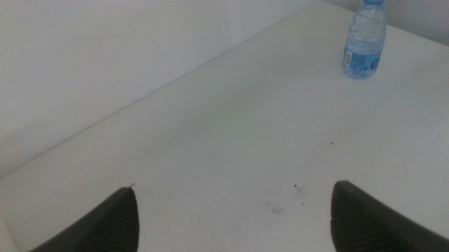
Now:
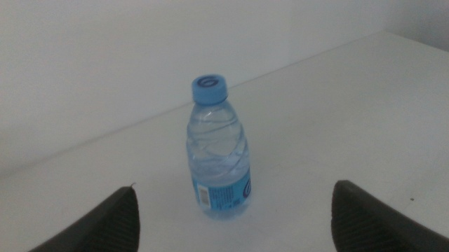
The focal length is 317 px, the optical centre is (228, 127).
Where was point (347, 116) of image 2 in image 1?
[290, 82]
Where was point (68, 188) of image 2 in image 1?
[83, 166]
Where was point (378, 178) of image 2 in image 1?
[310, 129]
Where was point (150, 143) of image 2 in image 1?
[139, 122]
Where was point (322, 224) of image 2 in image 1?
[272, 166]
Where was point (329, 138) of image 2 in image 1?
[276, 102]
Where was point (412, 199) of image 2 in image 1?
[331, 143]
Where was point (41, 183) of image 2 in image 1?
[59, 166]
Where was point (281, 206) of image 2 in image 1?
[245, 158]
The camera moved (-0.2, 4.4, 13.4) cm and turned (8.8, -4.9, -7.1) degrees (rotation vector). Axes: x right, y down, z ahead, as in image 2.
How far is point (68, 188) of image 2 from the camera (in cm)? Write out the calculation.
Same point in image 1: (83, 166)
Lens distortion: small
Corrected for the turn = (83, 166) rotated by (-8.8, 4.9, 7.1) degrees = (105, 198)
Disparity in x = 105 - 68 = 37 px
Pixels from centre = 105 - 228 = -123 px
Depth = (focal length · move right - pixels from centre · move ahead) / disparity = (317 · (-0.2) - (-123) · 13.4) / 37 = (-63.4 - (-1648.2)) / 37 = 1584.8 / 37 = 42.8 cm
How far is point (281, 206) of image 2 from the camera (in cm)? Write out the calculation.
Same point in image 1: (245, 158)
Lens distortion: small
Corrected for the turn = (245, 158) rotated by (-8.8, 4.9, 7.1) degrees = (266, 212)
Disparity in x = 266 - 281 = -15 px
Pixels from centre = 266 - 228 = 38 px
Depth = (focal length · move right - pixels from centre · move ahead) / disparity = (317 · (-0.2) - 38 · 13.4) / (-15) = (-63.4 - 509.2) / (-15) = -572.6 / (-15) = 38.2 cm
